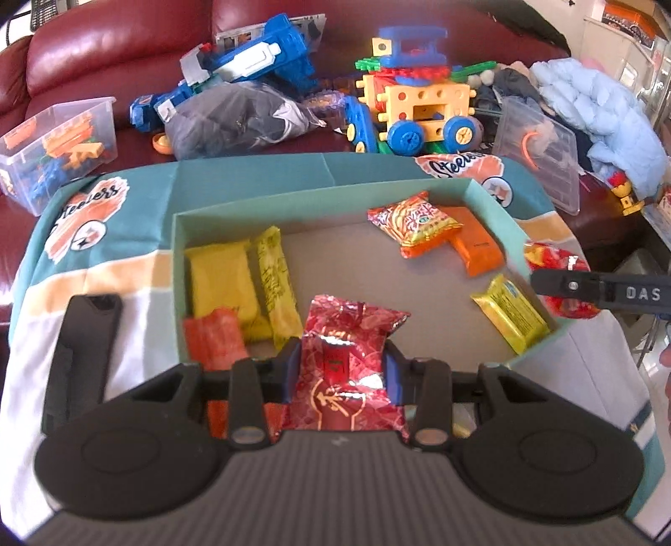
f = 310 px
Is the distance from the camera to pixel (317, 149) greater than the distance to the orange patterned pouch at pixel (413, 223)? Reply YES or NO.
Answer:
YES
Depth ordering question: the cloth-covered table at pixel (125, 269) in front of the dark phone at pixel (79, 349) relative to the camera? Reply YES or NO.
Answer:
NO
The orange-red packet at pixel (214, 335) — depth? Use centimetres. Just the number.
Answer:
23.5
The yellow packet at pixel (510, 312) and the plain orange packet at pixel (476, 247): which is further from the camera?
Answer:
plain orange packet
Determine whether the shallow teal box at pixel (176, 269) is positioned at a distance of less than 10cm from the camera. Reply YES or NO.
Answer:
NO
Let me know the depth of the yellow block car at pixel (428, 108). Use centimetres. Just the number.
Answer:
54.2
